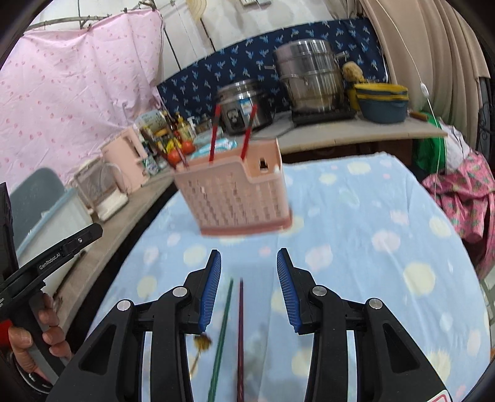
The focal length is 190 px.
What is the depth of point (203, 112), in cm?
116.9
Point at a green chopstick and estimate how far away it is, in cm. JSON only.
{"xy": [217, 356], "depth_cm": 18.1}
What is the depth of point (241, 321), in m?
0.218
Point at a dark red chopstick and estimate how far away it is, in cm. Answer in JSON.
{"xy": [241, 286], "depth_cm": 26.3}
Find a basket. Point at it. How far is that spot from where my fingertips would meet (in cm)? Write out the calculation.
Where the fingertips would meet: pixel (250, 260), depth ≈ 12.9 cm
Basket: pixel (231, 196), depth ≈ 31.0 cm
Ahead = object depth - fingertip depth = 31.0 - 12.9 = 18.1 cm
Right of the fingertips ≈ -3.0 cm
Down from the fingertips ≈ -5.5 cm
Distance = sqrt(ahead^2 + right^2 + down^2) = sqrt(18.1^2 + (-3.0)^2 + (-5.5)^2) = 19.2 cm
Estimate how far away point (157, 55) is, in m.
0.903
